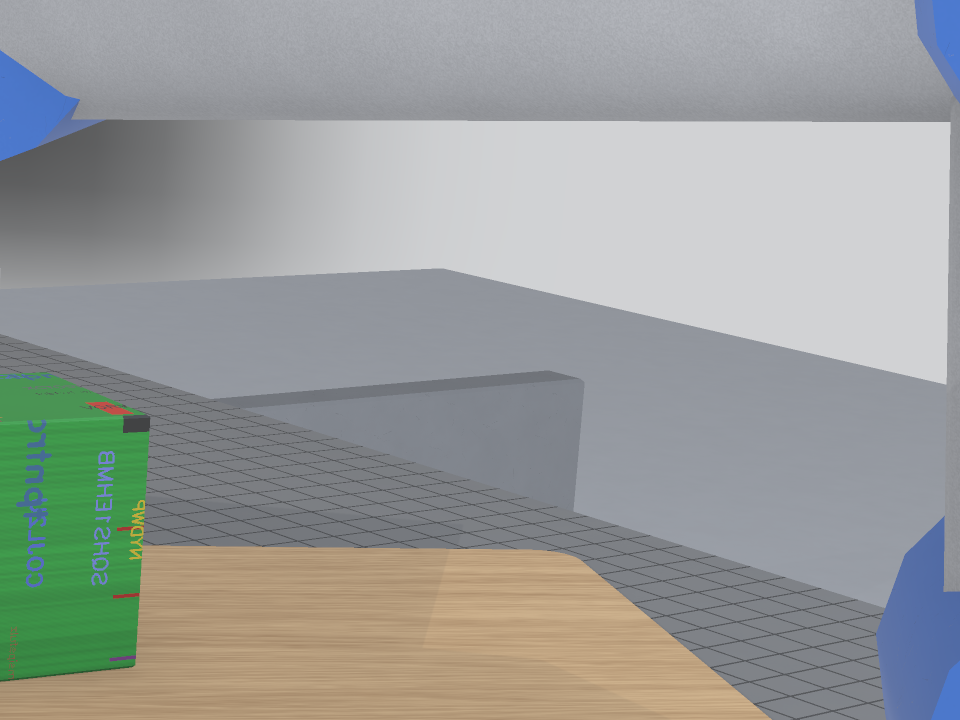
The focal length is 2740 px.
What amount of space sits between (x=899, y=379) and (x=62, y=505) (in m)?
5.266

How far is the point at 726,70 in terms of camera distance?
0.502 meters

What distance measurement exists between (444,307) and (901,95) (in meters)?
5.976

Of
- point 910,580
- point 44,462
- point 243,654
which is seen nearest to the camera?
point 910,580

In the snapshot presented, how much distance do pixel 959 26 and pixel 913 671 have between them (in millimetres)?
120

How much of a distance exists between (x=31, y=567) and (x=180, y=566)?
0.502 ft

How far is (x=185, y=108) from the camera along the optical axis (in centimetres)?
59.6

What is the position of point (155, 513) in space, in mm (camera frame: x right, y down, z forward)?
(-122, 58, 1028)

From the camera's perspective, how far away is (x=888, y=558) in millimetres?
4283

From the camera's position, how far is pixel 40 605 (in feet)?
2.635

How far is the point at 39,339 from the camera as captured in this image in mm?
5601

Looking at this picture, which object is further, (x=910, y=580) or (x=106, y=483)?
(x=106, y=483)

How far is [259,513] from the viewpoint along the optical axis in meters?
1.042

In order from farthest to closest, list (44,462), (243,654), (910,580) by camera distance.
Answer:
(243,654), (44,462), (910,580)

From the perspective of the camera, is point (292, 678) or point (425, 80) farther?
point (292, 678)

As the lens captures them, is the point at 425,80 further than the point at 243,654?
No

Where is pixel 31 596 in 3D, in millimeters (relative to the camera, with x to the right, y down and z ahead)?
(-131, 69, 801)

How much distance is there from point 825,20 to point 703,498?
414.8 cm

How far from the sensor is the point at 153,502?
1046 mm

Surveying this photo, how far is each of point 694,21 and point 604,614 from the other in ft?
1.502

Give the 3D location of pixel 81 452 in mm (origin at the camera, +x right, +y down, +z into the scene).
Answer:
(-117, 27, 802)

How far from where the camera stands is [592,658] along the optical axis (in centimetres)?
87.6

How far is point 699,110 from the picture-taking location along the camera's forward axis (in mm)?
518
